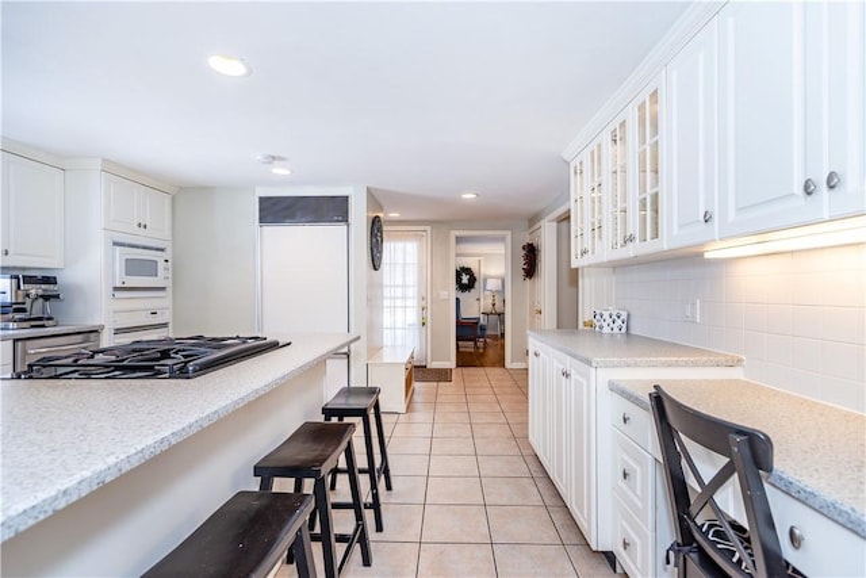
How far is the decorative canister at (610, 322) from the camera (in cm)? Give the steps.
Edges: (592, 320), (628, 320)
Actual size ≈ 23.5 cm
Size in pixels = 628 - 592 = 36 px
Focal length ≈ 410 px
Depth = focal length · actual size / size in pixels = 410 · 23.5 / 36 = 267.6 cm
